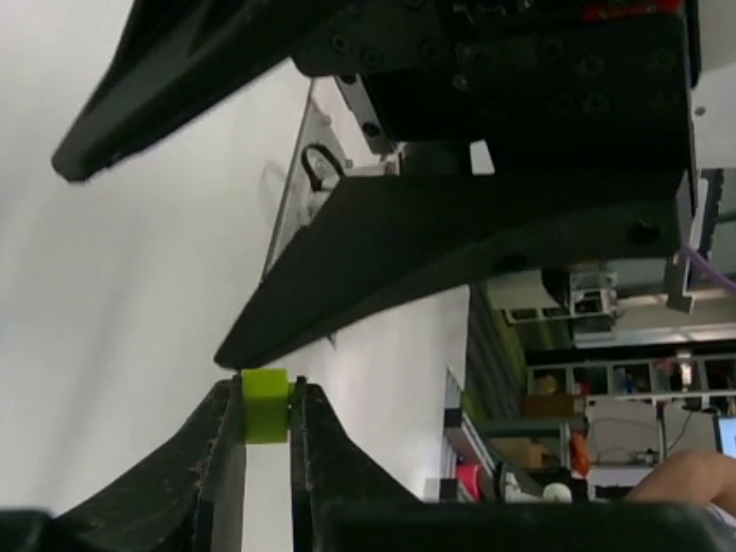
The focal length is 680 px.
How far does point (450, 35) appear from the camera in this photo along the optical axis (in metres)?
0.176

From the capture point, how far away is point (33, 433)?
30.5 centimetres

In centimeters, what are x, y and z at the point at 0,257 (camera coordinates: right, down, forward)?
(-17.0, -0.9, 30.1)

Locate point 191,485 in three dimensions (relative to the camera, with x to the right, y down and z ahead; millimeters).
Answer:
(-23, 27, 86)

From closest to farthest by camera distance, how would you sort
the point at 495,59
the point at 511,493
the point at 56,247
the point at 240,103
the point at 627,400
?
the point at 495,59 → the point at 56,247 → the point at 240,103 → the point at 511,493 → the point at 627,400

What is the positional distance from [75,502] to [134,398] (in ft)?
0.229

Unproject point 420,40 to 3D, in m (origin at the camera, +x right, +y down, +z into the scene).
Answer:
(0.013, -0.060, 0.180)

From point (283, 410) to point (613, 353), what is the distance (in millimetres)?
5180

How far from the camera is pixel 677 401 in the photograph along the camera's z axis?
473.4 centimetres

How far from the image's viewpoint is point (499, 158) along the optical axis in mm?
197

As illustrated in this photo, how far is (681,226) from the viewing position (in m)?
0.174

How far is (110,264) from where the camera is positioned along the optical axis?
371 mm

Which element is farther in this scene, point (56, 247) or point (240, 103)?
point (240, 103)

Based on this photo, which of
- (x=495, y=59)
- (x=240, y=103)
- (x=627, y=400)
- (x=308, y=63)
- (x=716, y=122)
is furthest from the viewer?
(x=627, y=400)

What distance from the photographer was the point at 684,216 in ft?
0.579

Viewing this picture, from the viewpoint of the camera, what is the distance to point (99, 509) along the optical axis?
75 millimetres

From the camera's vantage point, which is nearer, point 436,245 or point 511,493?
point 436,245

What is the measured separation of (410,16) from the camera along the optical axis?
17.4cm

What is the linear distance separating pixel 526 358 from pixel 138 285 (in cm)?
496.4

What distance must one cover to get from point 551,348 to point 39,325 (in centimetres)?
504.5

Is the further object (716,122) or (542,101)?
(716,122)

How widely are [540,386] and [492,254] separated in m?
5.081

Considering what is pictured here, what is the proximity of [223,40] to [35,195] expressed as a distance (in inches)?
9.36
